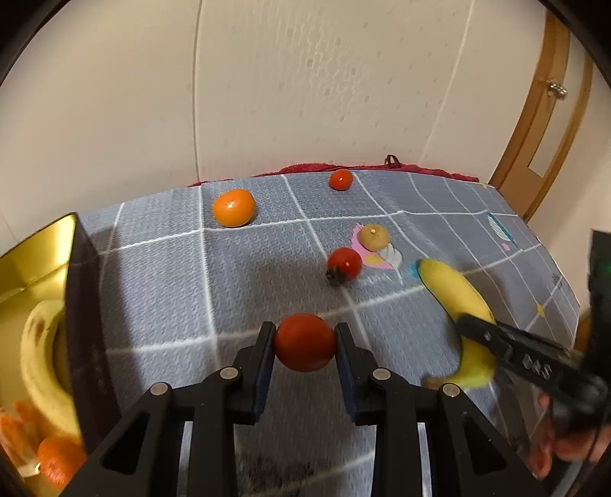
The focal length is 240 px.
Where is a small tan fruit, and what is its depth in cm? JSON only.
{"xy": [374, 237], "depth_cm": 20.9}
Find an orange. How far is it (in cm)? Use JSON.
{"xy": [234, 209], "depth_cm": 19.8}
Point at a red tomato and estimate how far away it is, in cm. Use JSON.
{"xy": [304, 342], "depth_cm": 10.2}
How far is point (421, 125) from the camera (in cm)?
32.4
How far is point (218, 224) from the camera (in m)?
0.212
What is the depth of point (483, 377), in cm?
12.7
